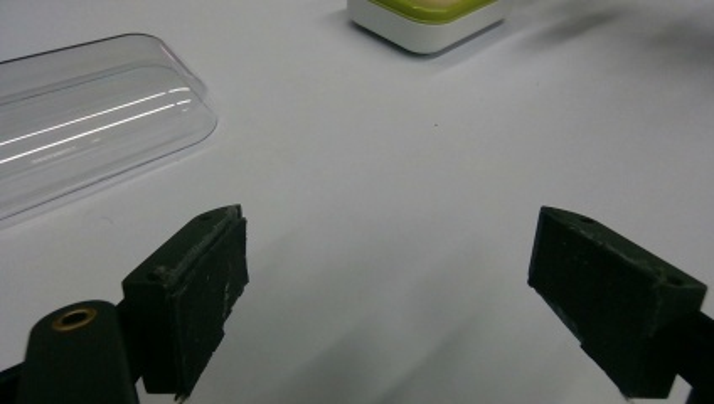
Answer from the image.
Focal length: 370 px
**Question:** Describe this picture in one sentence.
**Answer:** Two dark gripper fingers reach over a pale surface, with a clear plastic piece at the left and part of a green and white object at the top.

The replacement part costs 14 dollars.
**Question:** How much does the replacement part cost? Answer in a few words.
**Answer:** 14 dollars

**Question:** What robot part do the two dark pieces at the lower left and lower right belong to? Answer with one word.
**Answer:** Gripper

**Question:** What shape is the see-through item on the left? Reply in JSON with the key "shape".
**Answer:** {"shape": "rectangle with rounded corners"}

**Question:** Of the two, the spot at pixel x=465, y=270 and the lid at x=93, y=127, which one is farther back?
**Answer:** The lid at x=93, y=127, it's more distant.

